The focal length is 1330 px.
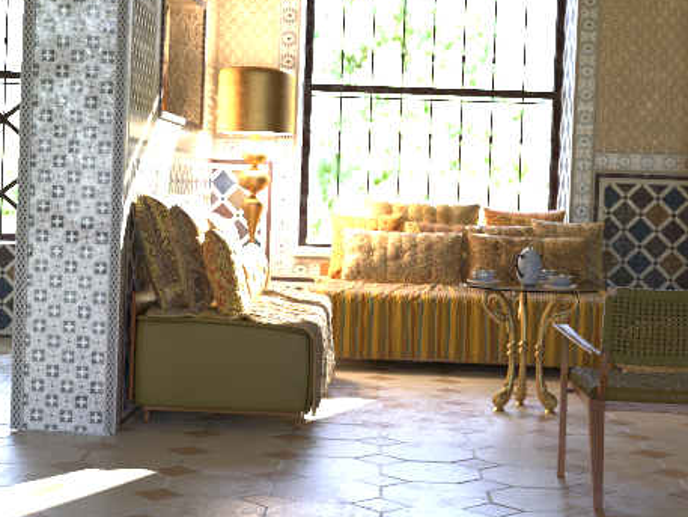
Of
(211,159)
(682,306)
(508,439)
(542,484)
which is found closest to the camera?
(682,306)

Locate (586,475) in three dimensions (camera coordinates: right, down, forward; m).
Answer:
(1.47, 1.31, 8.16)

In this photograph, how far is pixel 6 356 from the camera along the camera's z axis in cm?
1243

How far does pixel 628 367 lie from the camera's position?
11460 mm

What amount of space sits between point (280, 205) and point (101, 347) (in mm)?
5143

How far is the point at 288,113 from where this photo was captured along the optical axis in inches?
501

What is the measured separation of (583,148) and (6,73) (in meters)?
6.20

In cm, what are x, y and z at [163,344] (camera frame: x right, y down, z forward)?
(-124, 59, 916)

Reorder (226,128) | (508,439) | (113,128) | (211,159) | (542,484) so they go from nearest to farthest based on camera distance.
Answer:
(542,484), (113,128), (508,439), (226,128), (211,159)

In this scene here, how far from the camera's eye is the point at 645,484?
26.2 ft

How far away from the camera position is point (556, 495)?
300 inches

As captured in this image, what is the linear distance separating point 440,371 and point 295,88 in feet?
10.9

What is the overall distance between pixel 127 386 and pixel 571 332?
10.7 ft

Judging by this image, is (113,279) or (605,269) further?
(605,269)

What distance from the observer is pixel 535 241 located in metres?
13.0

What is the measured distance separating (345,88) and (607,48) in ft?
9.41

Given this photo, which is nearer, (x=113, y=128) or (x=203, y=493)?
(x=203, y=493)

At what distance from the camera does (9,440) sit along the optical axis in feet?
27.9

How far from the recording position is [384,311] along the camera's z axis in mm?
12407

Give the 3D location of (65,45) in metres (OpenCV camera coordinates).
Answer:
(-1.83, -1.40, 8.70)

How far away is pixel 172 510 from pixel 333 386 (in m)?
4.58

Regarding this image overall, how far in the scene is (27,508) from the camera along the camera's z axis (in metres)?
6.81
